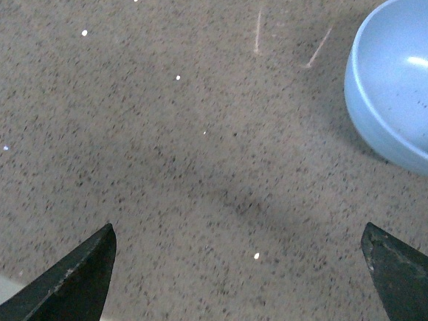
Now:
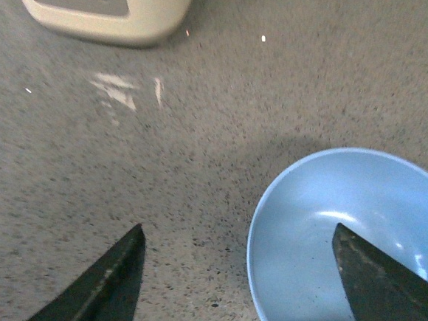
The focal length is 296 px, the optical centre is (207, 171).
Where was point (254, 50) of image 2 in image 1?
out of view
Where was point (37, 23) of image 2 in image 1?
out of view
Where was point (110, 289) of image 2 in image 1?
on the gripper
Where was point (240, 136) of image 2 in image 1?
out of view
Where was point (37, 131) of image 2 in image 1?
[278, 6]
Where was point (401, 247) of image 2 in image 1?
out of view
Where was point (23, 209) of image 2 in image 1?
[280, 64]
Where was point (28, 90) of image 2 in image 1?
out of view
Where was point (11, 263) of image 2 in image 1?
[279, 103]
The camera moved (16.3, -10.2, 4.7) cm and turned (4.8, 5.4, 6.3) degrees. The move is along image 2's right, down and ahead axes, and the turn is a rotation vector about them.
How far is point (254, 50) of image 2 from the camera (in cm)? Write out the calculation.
Match in image 1: out of view, so can't triangulate
Estimated depth ≈ 28.5 cm
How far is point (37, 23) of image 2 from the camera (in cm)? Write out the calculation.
Match in image 1: out of view, so can't triangulate
Estimated depth ≈ 29.0 cm
